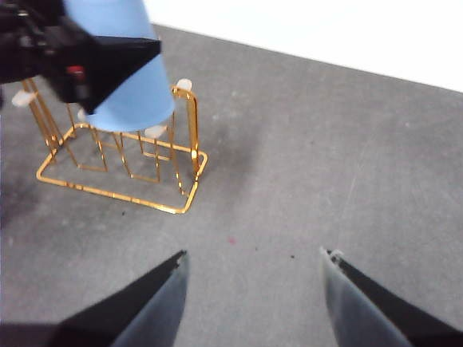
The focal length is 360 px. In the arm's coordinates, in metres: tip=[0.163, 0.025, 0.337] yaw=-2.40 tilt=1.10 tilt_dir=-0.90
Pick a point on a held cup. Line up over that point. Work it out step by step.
Held cup: pixel (139, 97)
Where the gripper would land: below the picture
Error right in the picture ~ -0.099 m
Error up in the picture ~ 0.209 m
Picture right, in the arm's axes = (cos(yaw), sin(yaw)) = (cos(-2.40), sin(-2.40)) = (-0.737, -0.675)
Picture up, in the arm's axes = (-sin(yaw), cos(yaw)) = (0.675, -0.737)
Move = error right * picture right + error up * picture up = -0.099 * (-0.737, -0.675) + 0.209 * (0.675, -0.737) = (0.214, -0.087) m
New position = tip + move = (0.163, 0.025) + (0.214, -0.087) = (0.377, -0.062) m
Distance to move = sqrt(0.214**2 + (-0.087)**2) = 0.231 m
Lined up before the move (within 0.02 m)? 0.231 >= 0.02, so no
